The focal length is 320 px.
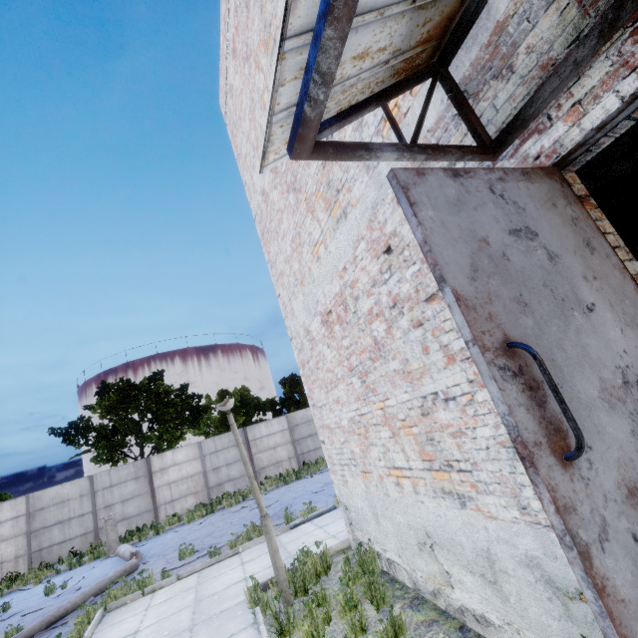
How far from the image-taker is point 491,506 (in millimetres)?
2801

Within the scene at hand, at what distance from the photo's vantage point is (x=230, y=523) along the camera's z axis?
40.0 ft

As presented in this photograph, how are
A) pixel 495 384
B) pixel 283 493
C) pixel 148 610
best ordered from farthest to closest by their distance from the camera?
1. pixel 283 493
2. pixel 148 610
3. pixel 495 384

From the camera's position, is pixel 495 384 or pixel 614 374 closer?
pixel 495 384

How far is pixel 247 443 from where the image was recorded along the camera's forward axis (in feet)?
69.1

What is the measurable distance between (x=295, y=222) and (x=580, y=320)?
16.6 feet

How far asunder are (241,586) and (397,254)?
276 inches

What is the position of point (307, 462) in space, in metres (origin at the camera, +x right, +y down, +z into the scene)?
(-0.78, 9.73, 21.70)

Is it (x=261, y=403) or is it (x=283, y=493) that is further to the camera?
(x=261, y=403)

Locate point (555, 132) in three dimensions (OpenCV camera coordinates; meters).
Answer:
(1.37, -1.08, 1.84)

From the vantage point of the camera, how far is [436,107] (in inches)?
101

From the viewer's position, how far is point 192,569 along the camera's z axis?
7.95 meters

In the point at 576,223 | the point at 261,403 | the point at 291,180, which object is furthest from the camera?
the point at 261,403

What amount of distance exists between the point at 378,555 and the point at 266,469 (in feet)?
56.5

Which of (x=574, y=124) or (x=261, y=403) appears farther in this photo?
(x=261, y=403)

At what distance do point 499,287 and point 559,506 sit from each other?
0.79 m

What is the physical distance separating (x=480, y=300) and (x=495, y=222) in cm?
48

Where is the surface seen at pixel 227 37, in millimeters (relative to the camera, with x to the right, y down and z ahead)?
(-2217, -6845, 7754)

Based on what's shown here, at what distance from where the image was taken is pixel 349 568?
510cm

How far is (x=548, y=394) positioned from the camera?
1.18 metres

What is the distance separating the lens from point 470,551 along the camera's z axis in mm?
3168

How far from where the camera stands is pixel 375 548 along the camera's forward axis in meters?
5.27

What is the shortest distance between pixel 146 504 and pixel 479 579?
2068 cm
